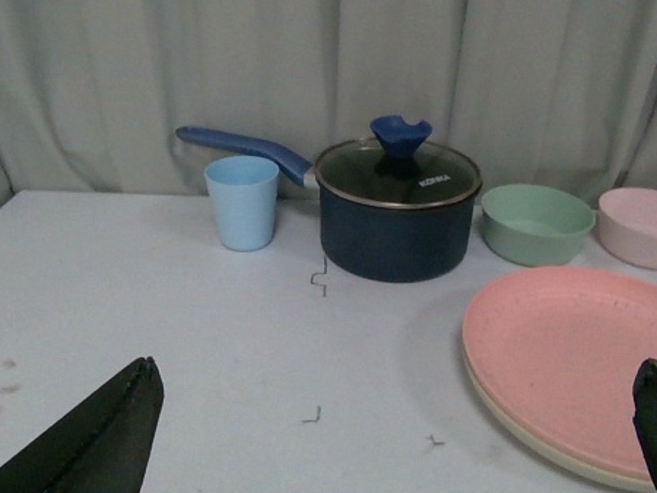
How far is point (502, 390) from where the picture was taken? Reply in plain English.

Maybe 431 mm.

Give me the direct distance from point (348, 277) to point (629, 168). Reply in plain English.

Around 370 mm.

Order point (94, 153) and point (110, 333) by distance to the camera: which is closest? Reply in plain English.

The nearer one is point (110, 333).

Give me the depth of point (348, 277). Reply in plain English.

Around 587 mm.

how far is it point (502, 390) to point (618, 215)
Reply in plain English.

It comes to 353 mm.

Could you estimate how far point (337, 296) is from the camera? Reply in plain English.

The depth is 560 mm.

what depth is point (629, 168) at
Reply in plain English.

Roughly 681 mm.

